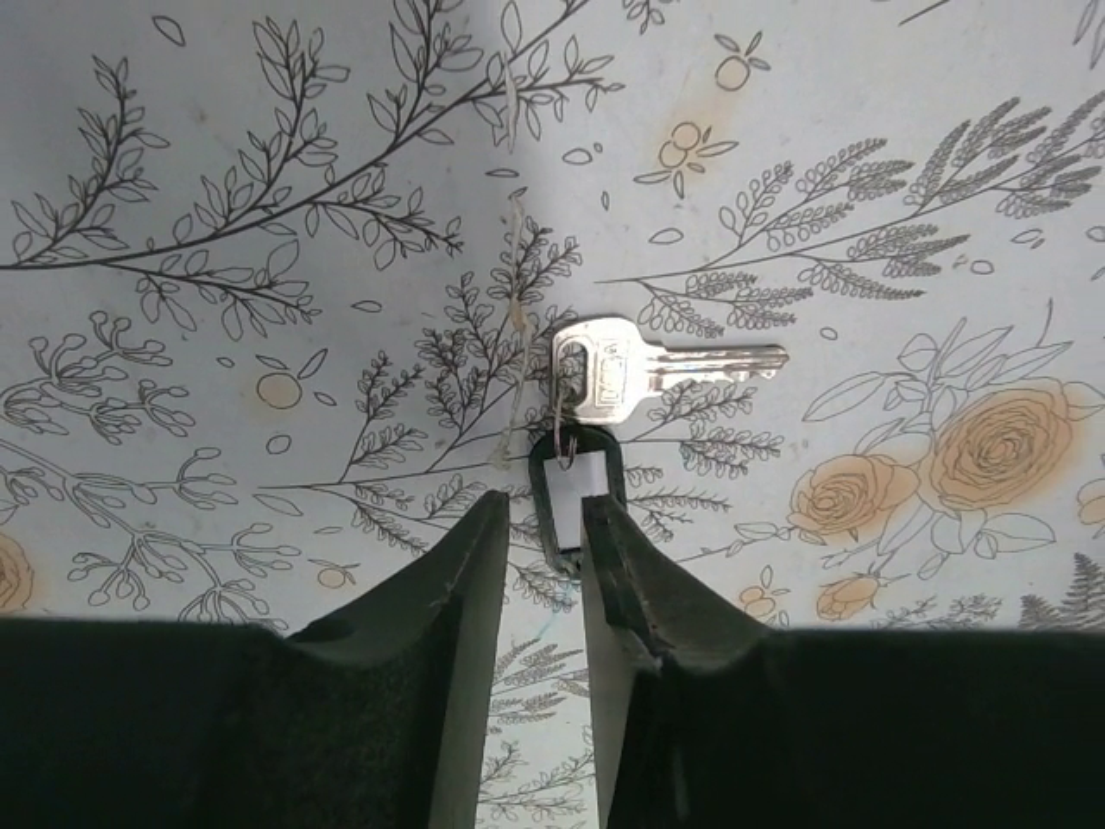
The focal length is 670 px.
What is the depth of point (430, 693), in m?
0.062
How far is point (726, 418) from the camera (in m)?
0.156
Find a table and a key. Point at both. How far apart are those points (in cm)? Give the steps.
Table: pixel (209, 156), depth: about 11.6 cm
Key: pixel (665, 363), depth: about 14.5 cm
Offset in the image plane: about 9.1 cm
Depth offset = 14.5 - 11.6 = 2.9 cm
Straight-line distance = sqrt(offset in the image plane^2 + depth offset^2) = sqrt(9.1^2 + 2.9^2) = 9.6 cm
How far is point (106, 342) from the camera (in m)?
0.132
